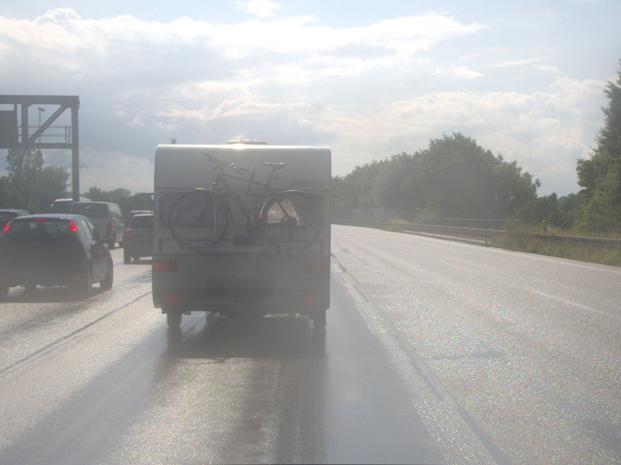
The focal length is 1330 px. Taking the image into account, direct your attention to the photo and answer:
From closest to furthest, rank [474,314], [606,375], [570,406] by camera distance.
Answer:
[570,406] → [606,375] → [474,314]

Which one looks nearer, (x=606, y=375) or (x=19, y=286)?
(x=606, y=375)

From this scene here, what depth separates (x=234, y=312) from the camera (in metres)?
16.2

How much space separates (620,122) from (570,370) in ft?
155

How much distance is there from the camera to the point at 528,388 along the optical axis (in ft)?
37.5

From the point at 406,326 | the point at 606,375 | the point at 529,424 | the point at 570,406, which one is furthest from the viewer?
the point at 406,326

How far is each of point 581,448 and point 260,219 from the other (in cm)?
708

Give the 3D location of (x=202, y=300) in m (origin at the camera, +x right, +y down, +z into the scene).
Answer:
(-1.28, 0.80, 15.77)

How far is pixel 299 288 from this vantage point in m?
15.7

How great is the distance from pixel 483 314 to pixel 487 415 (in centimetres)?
1024

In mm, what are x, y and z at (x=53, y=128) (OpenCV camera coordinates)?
(-14262, -5725, 73929)

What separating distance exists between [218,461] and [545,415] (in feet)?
9.63

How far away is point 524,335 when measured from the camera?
54.9ft

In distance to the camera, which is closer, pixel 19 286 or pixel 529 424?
pixel 529 424

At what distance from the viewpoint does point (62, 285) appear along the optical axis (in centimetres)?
2310

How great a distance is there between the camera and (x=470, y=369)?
12.9 meters

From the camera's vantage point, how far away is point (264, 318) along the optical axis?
15995mm

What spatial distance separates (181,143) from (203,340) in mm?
2734

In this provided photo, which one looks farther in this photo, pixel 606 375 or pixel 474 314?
pixel 474 314

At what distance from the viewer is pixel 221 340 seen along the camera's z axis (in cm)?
1588

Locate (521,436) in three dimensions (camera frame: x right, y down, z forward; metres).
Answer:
(1.47, 1.41, 9.25)

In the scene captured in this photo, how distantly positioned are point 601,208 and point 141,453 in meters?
58.9

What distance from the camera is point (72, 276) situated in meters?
22.7
